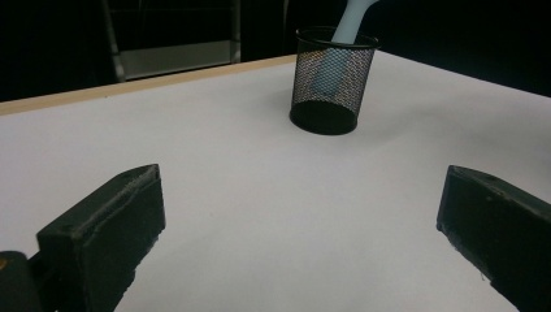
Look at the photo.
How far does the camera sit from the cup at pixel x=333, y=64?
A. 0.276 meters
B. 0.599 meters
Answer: A
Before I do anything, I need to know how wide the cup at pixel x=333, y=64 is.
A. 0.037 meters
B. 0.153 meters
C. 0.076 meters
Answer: C
